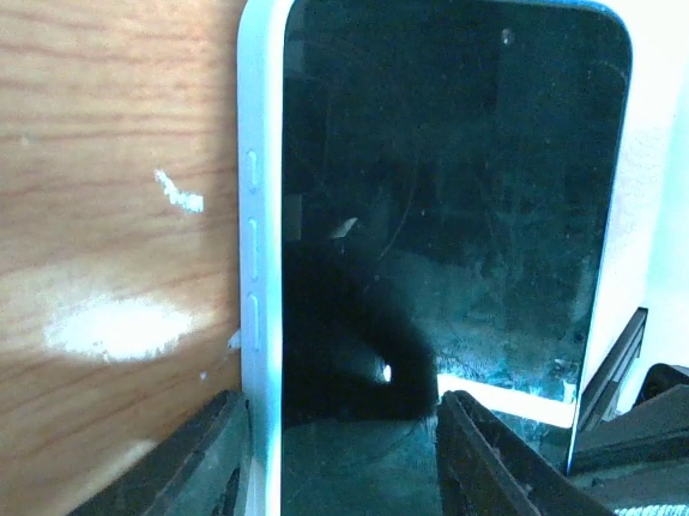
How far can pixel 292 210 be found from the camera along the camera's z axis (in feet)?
0.270

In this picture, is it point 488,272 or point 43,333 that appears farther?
point 488,272

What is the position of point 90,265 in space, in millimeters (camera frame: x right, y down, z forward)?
(-38, 1, 69)

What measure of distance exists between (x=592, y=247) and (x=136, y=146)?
90 millimetres

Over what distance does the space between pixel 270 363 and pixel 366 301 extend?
0.022m

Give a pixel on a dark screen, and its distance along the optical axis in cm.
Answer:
(437, 199), 9.1 cm

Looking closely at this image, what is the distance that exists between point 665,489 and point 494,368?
0.170 feet

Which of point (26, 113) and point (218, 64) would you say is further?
point (218, 64)

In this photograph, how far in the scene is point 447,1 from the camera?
3.18 inches

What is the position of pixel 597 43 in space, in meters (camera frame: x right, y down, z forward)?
(0.047, -0.040, 0.086)

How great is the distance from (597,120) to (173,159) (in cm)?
7.9

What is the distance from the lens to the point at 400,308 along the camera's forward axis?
0.311ft

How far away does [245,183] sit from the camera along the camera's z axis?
0.085 m

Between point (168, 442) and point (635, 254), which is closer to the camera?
point (168, 442)

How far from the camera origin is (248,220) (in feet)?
0.280

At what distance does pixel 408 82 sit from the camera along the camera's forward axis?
0.273 ft

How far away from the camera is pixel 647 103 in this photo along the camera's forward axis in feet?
1.327

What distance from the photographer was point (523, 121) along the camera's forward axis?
8.9 centimetres
